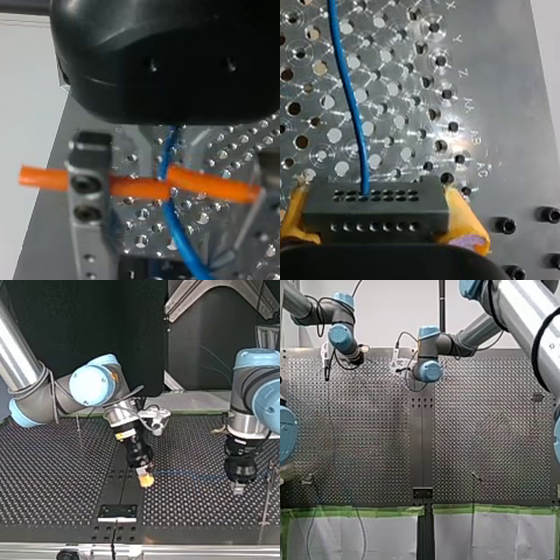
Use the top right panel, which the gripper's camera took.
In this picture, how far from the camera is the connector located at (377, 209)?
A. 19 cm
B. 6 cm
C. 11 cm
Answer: C. 11 cm
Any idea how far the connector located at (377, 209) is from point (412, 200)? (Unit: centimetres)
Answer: 1 cm
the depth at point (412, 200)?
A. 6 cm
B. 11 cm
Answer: B. 11 cm
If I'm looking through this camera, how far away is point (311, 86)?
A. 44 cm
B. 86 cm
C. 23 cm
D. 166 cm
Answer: C. 23 cm
